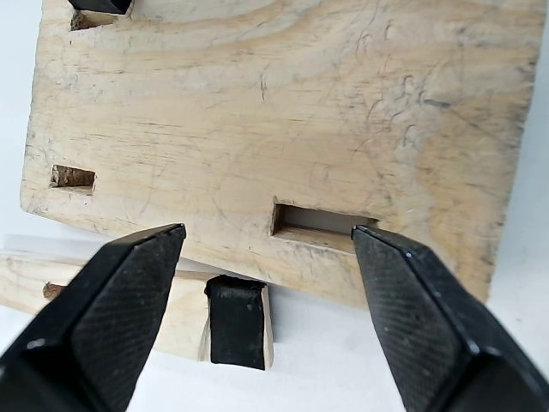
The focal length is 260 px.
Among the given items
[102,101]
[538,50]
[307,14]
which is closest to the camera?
[538,50]

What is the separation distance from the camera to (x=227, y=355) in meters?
0.12

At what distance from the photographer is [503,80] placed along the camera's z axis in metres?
0.08

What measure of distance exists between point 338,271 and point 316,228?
23 mm

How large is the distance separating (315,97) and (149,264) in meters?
0.09

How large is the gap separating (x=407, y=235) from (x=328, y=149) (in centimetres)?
4.4

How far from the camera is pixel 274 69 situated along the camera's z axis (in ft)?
0.35

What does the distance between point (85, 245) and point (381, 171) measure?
18.4cm

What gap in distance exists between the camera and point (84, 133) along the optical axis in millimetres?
139

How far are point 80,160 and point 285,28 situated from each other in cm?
12.3

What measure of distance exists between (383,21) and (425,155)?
51mm

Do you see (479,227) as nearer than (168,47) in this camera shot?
Yes

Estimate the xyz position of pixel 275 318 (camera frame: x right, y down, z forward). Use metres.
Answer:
(0.001, 0.051, 0.131)

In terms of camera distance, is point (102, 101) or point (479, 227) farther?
point (102, 101)

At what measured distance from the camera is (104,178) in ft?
0.45

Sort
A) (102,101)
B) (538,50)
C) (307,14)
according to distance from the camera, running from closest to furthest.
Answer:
(538,50)
(307,14)
(102,101)

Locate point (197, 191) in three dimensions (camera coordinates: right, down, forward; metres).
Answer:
(-0.036, -0.012, 0.121)

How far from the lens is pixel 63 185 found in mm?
150

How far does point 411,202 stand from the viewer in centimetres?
9.3

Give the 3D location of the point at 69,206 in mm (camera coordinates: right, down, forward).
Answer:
(-113, -7, 144)

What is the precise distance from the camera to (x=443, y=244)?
0.294ft

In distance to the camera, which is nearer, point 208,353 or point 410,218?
point 410,218

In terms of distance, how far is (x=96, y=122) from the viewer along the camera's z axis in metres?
0.14
